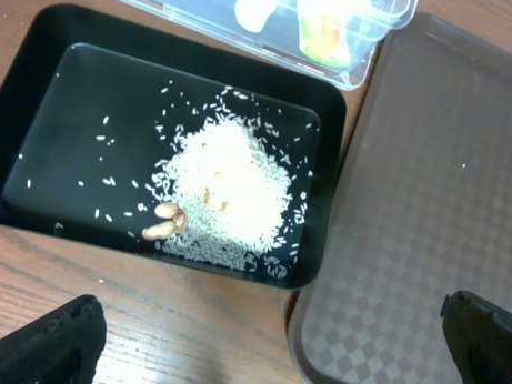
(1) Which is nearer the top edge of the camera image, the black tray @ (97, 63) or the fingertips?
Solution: The black tray @ (97, 63).
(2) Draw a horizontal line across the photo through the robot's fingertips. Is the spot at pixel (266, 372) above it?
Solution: No.
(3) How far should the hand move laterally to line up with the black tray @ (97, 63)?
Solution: Left 15.9 cm.
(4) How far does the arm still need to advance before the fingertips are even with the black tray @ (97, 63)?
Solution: 27.2 cm.
